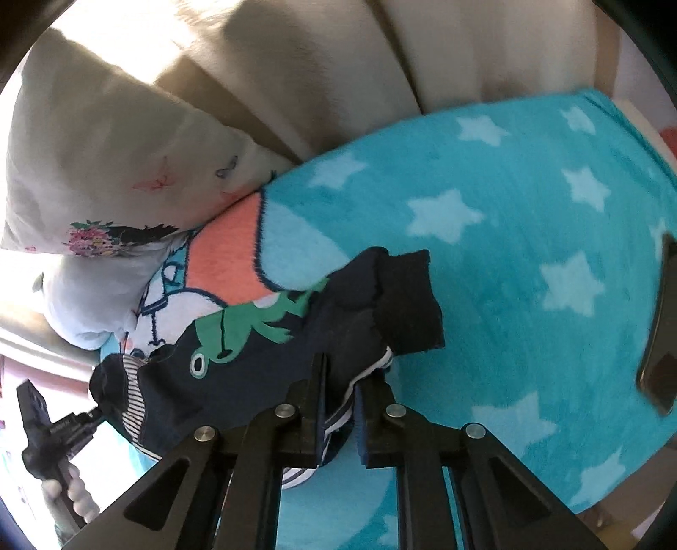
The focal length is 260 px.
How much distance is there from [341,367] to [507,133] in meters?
0.259

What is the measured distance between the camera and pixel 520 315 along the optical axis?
0.470ft

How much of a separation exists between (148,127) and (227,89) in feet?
0.263

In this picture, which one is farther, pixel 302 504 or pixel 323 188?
pixel 323 188

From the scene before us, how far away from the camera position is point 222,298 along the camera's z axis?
260 mm

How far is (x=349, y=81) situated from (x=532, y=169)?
0.627 ft

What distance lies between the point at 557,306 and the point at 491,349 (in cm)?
6.1

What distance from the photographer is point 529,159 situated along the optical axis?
164 millimetres

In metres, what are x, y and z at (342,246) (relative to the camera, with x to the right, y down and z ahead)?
(0.007, -0.037, 0.216)

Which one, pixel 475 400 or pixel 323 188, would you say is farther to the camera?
pixel 323 188

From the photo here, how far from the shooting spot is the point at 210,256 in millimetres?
287

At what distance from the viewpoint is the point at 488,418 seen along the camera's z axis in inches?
5.25

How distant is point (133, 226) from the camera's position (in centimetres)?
21.9

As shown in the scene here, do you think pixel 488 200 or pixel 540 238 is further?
pixel 488 200

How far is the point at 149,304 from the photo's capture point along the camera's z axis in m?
0.337

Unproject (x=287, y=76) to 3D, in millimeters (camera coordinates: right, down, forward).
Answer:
(-45, -202, 182)

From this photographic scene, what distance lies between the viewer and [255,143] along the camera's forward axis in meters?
0.245
